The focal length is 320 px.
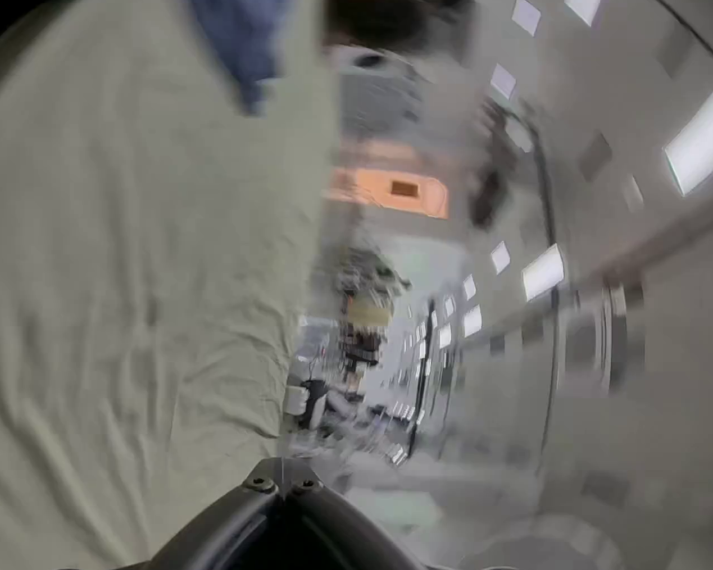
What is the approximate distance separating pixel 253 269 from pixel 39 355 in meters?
0.426

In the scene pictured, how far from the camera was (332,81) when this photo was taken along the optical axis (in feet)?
2.550

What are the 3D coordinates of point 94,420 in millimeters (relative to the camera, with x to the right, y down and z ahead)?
(-255, 131, 220)

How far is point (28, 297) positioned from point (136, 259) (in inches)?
4.92

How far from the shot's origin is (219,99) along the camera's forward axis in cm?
32.8

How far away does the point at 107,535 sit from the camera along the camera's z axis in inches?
8.36

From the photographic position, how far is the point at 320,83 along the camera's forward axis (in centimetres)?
67.5

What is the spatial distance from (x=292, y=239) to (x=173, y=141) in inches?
19.60

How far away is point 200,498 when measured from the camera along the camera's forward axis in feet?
1.530

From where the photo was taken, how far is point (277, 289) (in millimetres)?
729

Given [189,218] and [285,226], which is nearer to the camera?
[189,218]

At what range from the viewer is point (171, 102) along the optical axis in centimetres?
25.2

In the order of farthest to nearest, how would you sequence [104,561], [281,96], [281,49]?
[281,96]
[281,49]
[104,561]

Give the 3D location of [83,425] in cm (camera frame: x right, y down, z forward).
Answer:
(-25.5, 13.0, 20.3)

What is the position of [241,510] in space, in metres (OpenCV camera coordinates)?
(-0.028, 0.060, 0.067)

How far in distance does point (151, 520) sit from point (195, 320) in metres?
0.319

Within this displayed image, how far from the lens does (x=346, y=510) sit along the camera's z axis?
7.3 centimetres

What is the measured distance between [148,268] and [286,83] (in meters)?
0.417

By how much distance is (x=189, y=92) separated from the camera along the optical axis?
27.3cm

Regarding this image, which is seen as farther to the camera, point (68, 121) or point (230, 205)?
point (230, 205)

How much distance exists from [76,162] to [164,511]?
19.70 inches

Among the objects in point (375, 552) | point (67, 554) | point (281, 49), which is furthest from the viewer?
point (281, 49)

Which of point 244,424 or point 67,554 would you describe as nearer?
point 67,554
